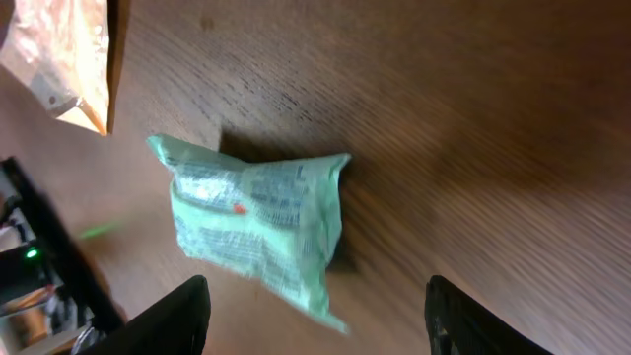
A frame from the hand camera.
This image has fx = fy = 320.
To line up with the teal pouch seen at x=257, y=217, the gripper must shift left.
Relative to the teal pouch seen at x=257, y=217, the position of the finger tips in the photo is lower.
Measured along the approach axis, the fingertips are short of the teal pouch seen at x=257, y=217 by 3.8 cm.
